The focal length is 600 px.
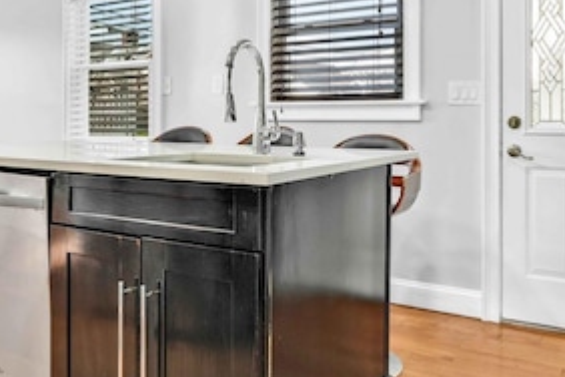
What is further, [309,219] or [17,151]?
[17,151]

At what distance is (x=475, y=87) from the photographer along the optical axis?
317cm

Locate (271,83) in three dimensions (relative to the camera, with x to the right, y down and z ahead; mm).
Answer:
(-71, -706, 3906)

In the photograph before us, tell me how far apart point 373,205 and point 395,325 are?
1328 mm

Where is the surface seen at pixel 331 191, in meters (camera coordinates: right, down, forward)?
(0.15, 0.00, 1.82)

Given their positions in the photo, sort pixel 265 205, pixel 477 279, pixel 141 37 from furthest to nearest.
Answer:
pixel 141 37
pixel 477 279
pixel 265 205

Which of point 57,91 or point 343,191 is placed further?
point 57,91

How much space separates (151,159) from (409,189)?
1.26 m

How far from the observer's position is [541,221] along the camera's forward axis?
3.06 metres

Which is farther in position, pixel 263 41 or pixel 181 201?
pixel 263 41

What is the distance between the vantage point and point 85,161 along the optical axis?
1.77m

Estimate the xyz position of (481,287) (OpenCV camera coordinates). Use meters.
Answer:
(1.07, 0.51, 3.28)

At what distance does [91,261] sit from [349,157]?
0.86 m

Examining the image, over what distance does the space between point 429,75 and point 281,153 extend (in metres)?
1.45

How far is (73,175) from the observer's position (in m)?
1.83

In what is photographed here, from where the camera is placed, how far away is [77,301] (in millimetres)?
1880

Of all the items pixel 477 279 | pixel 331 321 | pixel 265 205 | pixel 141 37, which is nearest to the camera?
pixel 265 205

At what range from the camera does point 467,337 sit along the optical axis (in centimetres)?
305

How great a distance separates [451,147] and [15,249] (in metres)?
2.25

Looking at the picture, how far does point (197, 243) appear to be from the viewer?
160 cm

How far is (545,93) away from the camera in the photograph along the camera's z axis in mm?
2988

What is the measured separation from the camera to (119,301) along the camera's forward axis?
1775 mm

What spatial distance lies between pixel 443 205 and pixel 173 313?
207 cm
